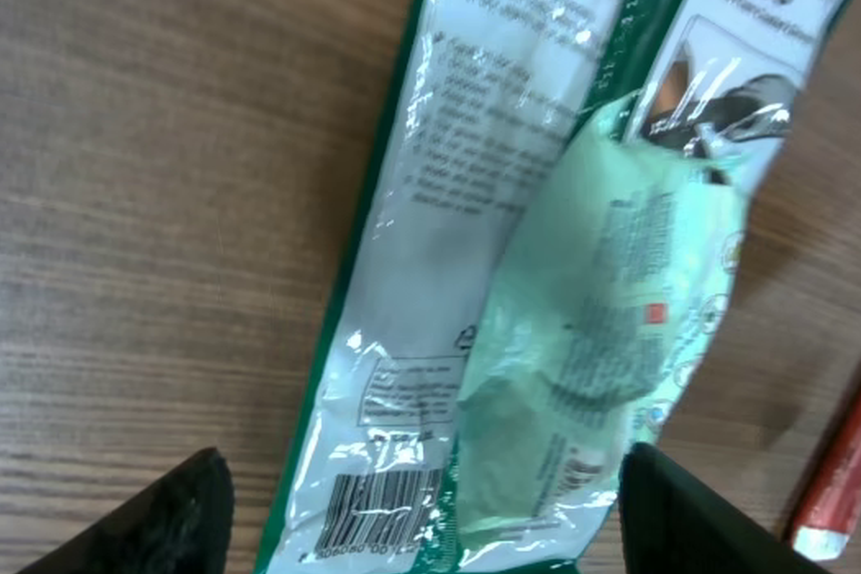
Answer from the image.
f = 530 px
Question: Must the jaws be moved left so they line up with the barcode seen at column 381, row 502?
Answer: Yes

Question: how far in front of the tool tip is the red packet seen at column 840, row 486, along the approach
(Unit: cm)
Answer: 13.1

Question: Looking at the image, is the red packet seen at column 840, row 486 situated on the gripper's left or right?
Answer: right

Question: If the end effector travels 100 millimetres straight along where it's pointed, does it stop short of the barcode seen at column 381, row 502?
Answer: No

